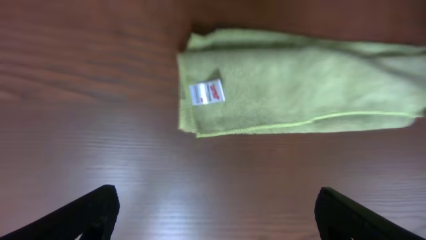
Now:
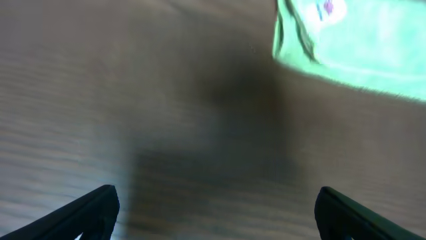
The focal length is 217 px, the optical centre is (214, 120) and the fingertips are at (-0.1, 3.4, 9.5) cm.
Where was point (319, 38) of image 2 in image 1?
[205, 115]
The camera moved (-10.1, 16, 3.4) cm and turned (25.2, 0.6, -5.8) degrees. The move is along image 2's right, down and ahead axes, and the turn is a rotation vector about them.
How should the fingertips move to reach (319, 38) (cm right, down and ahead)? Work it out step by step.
Same point in image 1: (205, 115)
Lens distortion: small
With the camera's turn undone = (205, 115) rotated by (-25.2, -0.6, 5.8) degrees = (197, 215)
Disparity in y = 215 − 38 = 177 px
Pixels from centre = 215 − 120 = 95 px
Depth = (focal length × move down − pixels from centre × move ahead) ÷ disparity = (217 × 16 − 95 × 3.4) ÷ 177 = (3472 − 323) ÷ 177 = 3149 ÷ 177 = 17.8 cm
Right of the camera = (x − centre x) × depth ÷ focal length = (319 − 214) × 17.8 ÷ 217 = 8.6 cm
Down from the camera = (y − centre y) × depth ÷ focal length = (38 − 120) × 17.8 ÷ 217 = -6.7 cm
Offset = (right, down, depth) − fingertips = (8.6, -6.7, 17.8) − (-0.1, 3.4, 9.5) = (8.7, -10.1, 8.3) cm
Between the fingers? no
